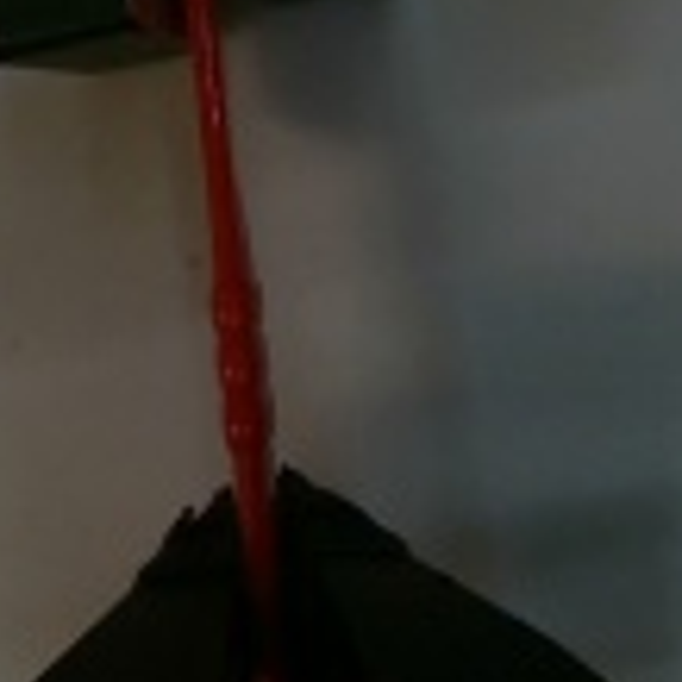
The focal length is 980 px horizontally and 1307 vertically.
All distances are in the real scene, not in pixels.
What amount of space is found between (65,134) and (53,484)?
0.156ft

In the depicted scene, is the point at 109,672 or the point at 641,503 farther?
the point at 641,503

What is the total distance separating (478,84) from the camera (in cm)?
15.8

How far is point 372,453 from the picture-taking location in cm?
16.6

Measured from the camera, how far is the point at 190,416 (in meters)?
0.170

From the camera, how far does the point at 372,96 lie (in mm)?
160

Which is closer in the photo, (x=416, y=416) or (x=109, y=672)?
(x=109, y=672)

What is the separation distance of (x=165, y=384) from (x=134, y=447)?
11 millimetres

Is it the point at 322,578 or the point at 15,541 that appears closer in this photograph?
the point at 322,578

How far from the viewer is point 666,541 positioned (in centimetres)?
16.1

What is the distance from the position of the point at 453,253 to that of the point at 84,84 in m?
0.066

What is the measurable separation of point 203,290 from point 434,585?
0.073 meters

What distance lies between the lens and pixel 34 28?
0.124 m

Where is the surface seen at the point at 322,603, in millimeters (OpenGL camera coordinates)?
(-2, -22, -106)

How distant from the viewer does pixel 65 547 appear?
0.176 meters

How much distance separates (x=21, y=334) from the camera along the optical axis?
0.172 m

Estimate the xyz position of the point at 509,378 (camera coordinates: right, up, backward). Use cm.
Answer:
(2.7, -0.5, -16.2)

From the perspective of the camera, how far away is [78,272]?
6.68 inches

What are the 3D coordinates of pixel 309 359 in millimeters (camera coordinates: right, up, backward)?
(-6, -3, -166)

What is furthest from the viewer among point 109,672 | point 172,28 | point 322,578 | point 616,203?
point 616,203

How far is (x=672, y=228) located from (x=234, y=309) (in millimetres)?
75

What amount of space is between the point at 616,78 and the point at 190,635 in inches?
3.81

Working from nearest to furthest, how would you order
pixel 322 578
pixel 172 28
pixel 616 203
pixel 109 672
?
pixel 109 672 → pixel 322 578 → pixel 172 28 → pixel 616 203
